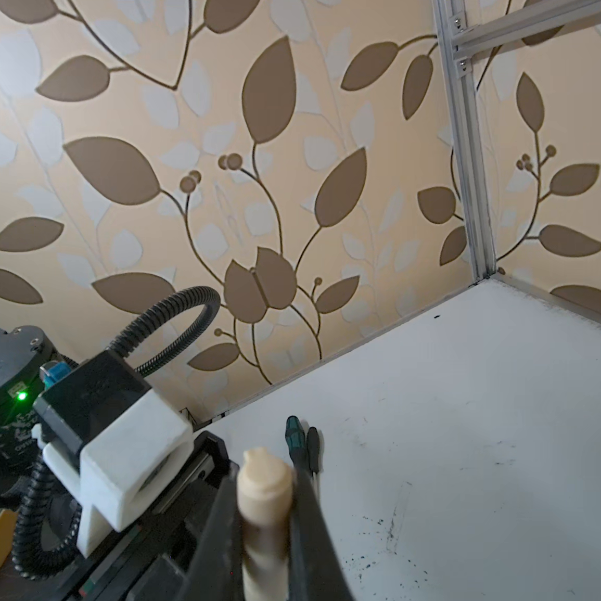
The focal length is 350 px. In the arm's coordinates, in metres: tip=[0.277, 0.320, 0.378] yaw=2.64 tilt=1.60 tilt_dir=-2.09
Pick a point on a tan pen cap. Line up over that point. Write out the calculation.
Tan pen cap: pixel (265, 487)
Where the gripper would land: below the image
Error right in the image ~ 0.007 m
Error up in the image ~ -0.010 m (as if seen from straight overhead; perspective puts the point's pixel above the landing spot)
Image right, in the arm's axes = (cos(yaw), sin(yaw)) = (cos(2.64), sin(2.64)) = (-0.877, 0.481)
Image up, in the arm's axes = (-sin(yaw), cos(yaw)) = (-0.481, -0.877)
Move = error right * image right + error up * image up = 0.007 * (-0.877, 0.481) + (-0.010) * (-0.481, -0.877) = (-0.001, 0.012) m
Goal = tip + move = (0.277, 0.320) + (-0.001, 0.012) = (0.276, 0.332) m
Length of the move = sqrt((-0.001)**2 + 0.012**2) = 0.012 m
Already lined up (within 0.02 m)? 0.012 < 0.02, so yes
